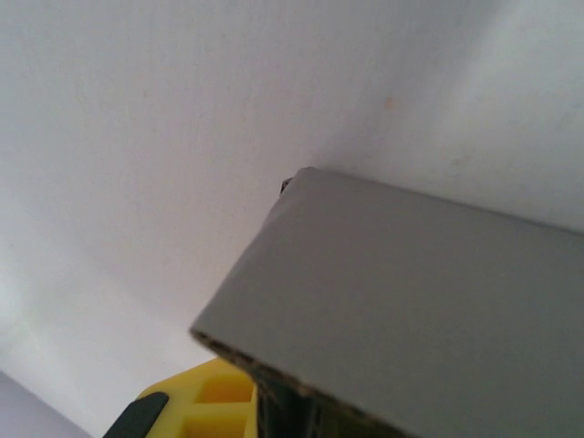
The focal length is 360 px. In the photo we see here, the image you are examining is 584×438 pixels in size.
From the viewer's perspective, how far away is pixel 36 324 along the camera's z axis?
236 mm

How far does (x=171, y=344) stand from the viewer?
153 mm

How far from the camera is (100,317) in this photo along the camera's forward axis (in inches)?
6.62

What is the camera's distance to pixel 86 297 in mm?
160

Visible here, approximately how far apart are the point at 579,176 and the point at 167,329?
141mm

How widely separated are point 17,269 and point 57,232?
0.219 feet

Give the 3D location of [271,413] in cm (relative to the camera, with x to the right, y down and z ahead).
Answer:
(-0.3, 3.1, 5.7)

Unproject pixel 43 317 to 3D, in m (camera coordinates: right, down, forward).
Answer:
(-0.149, 0.059, 0.215)

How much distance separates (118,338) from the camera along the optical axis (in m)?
0.176

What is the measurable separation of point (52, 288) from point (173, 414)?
0.148 m

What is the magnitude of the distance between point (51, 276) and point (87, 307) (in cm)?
2.1

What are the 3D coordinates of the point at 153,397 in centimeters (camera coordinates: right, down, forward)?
(-2.5, 3.3, 6.6)

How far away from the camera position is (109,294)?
149 millimetres

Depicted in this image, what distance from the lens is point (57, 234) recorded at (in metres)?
0.139

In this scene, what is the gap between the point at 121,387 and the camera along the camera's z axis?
0.236 meters

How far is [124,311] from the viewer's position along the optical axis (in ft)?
0.503
